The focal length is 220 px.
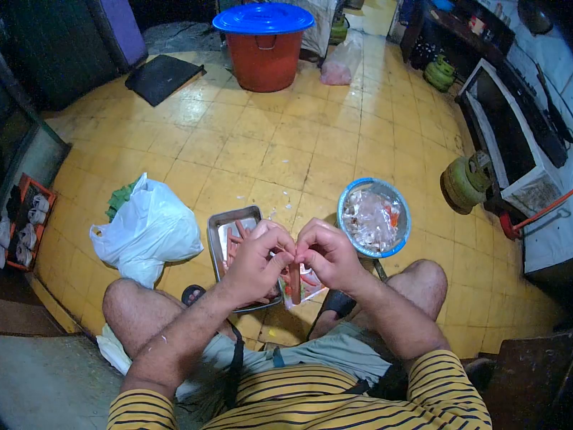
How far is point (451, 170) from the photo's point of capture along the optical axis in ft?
2.70

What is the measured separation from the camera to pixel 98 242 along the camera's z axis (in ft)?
2.04

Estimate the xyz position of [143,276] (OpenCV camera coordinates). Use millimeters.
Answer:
(-479, 209, 615)

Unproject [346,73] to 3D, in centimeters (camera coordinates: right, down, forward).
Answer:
(35.7, -80.9, 105.8)

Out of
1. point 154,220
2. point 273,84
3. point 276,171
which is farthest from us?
point 273,84

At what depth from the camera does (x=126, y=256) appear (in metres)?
0.60

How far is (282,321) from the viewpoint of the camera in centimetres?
71.2

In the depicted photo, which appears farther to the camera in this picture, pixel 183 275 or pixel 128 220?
pixel 183 275

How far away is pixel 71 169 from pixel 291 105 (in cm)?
134.6

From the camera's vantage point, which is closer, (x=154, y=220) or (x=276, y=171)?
(x=154, y=220)

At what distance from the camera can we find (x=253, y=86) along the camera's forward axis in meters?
1.02

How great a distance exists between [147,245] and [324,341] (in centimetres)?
60.0

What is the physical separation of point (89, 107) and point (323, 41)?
66.90 inches

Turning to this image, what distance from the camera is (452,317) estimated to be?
718 millimetres

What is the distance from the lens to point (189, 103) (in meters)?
1.02

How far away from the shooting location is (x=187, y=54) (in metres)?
1.17

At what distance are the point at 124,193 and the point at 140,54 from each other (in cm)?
153.8

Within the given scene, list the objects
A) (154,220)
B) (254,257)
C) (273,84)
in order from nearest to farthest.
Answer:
(254,257)
(154,220)
(273,84)

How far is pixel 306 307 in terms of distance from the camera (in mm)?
730

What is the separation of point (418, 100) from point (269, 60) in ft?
3.30

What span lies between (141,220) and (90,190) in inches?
21.21

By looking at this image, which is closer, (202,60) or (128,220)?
(128,220)

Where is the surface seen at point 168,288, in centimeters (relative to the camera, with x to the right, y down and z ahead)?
(-43.3, 27.2, 70.5)
